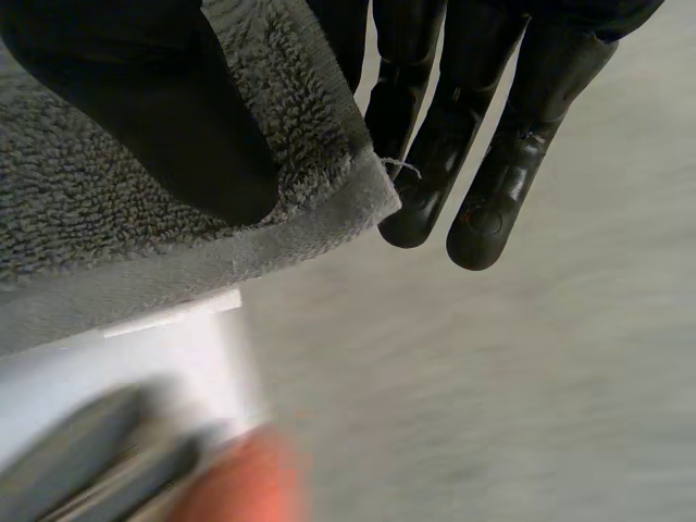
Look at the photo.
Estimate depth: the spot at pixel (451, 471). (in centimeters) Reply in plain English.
The spot at pixel (451, 471) sits 59.6 centimeters from the camera.
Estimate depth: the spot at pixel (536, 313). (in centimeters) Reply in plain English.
The spot at pixel (536, 313) sits 54.6 centimeters from the camera.
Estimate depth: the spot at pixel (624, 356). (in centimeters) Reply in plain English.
The spot at pixel (624, 356) sits 53.2 centimeters from the camera.
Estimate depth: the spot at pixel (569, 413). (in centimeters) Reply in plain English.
The spot at pixel (569, 413) sits 55.5 centimeters from the camera.
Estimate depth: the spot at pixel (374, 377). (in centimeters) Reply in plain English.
The spot at pixel (374, 377) sits 60.0 centimeters from the camera.
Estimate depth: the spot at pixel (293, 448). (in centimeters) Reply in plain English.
The spot at pixel (293, 448) sits 64.1 centimeters from the camera.
